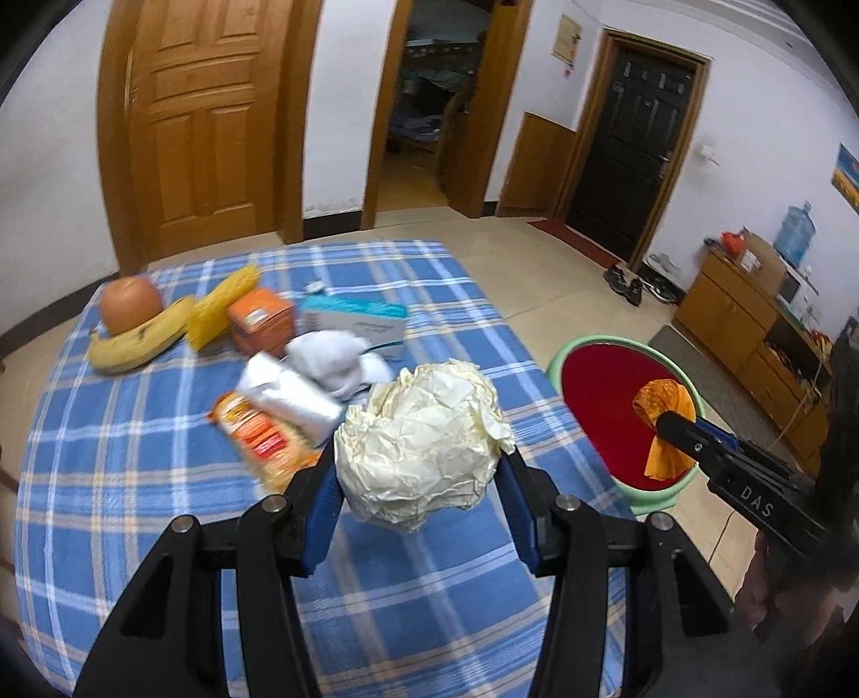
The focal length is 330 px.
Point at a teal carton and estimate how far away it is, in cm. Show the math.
Position in the image: (380, 323)
Endpoints: (303, 317), (404, 333)
Size in the image = sqrt((404 - 303)**2 + (333 - 317)**2) = 102 px
Real size ~ 8.6 cm
Depth = focal length * real size / size in the image = 330 * 8.6 / 102 = 27.8 cm
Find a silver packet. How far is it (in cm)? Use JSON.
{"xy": [278, 391], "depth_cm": 19.9}
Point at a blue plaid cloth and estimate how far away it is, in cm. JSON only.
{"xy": [439, 609], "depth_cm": 15.4}
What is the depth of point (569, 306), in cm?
156.7
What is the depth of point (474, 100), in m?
1.74
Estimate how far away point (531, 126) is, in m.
1.90
